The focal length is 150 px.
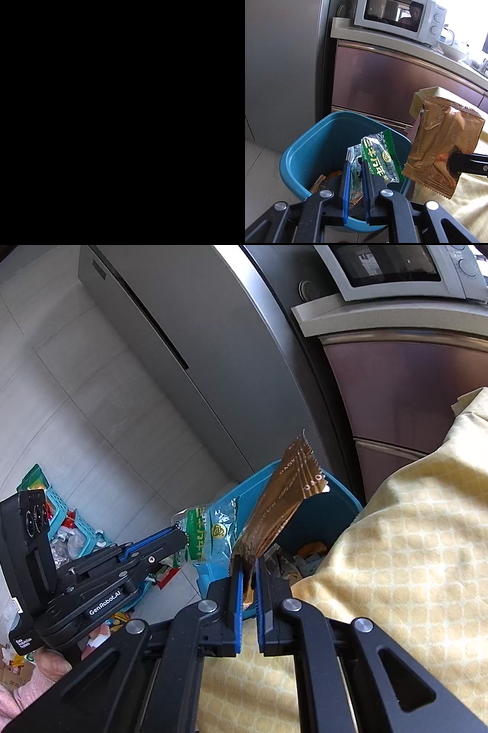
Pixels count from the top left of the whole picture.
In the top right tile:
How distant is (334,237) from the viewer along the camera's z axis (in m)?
0.586

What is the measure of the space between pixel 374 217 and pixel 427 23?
2.592 feet

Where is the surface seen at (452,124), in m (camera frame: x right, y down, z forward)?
(0.097, 0.003, 0.147)

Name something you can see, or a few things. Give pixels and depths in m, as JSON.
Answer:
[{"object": "microwave", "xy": [399, 13], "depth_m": 0.575}, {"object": "brown foil wrapper", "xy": [444, 145], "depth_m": 0.144}, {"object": "grey fridge", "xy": [269, 56], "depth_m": 0.473}, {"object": "blue trash bin", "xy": [305, 145], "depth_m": 0.241}]

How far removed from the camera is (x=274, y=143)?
822 mm

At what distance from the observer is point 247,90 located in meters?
0.585

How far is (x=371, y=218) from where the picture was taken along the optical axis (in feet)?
0.210

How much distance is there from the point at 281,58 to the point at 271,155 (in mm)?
710

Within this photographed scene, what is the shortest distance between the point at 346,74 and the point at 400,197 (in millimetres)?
596

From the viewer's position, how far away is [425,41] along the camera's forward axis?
2.105 feet

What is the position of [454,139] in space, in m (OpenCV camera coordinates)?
(0.095, 0.019, 0.139)

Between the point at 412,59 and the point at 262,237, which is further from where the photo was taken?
the point at 412,59

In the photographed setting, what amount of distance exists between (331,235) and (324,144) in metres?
0.624

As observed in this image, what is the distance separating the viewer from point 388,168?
144 mm

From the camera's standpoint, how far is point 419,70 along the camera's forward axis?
55.2 cm

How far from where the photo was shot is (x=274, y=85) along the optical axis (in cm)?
56.0

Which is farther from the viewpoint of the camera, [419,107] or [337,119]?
[419,107]

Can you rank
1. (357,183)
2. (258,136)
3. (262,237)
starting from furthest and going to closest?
(258,136)
(357,183)
(262,237)
